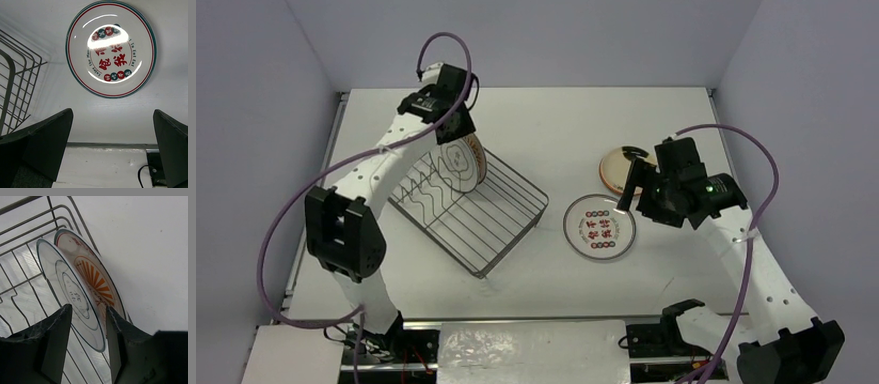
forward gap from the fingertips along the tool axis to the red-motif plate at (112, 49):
0.17 metres.
